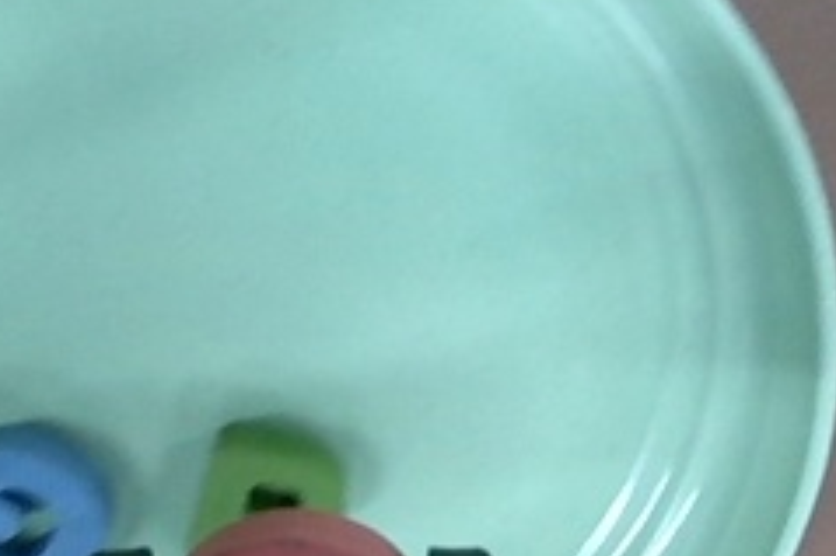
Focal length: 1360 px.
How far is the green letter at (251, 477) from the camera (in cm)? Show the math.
Real size ≈ 2.4 cm
Endpoints: (200, 491), (335, 454)
Size in pixels = sqrt((335 - 200)^2 + (491 - 454)^2) = 140 px
Depth = focal length * real size / size in pixels = 1360 * 2.4 / 140 = 23.3 cm
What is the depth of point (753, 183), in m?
0.208
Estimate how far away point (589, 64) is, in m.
0.213
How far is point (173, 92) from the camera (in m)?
0.216
